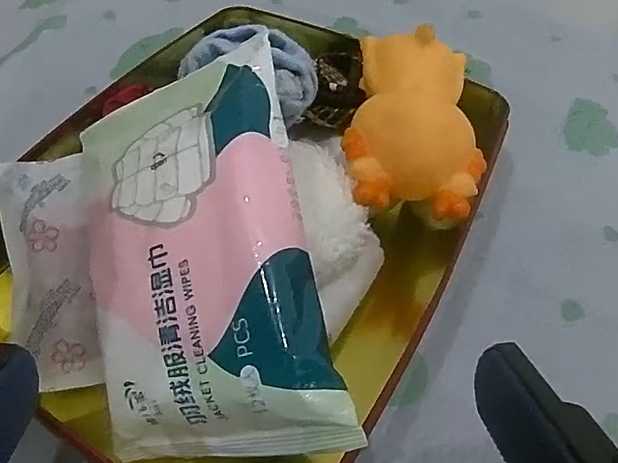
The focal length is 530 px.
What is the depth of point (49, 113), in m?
0.320
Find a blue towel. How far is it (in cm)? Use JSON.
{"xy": [295, 68], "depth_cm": 22.0}
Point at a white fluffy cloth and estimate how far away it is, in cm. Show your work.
Position in the image: (338, 214)
Edge pixels: (319, 142), (358, 305)
Size in pixels = √((358 − 319)² + (305 − 142)²) = 168 px
Actual size ≈ 6.6 cm
Depth = focal length × actual size ÷ size in pixels = 530 × 6.6 ÷ 168 = 20.8 cm
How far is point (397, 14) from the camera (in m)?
0.391
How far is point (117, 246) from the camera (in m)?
0.174
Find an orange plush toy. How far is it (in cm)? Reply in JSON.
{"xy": [415, 137], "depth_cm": 19.4}
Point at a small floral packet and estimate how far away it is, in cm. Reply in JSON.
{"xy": [45, 265], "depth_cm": 19.6}
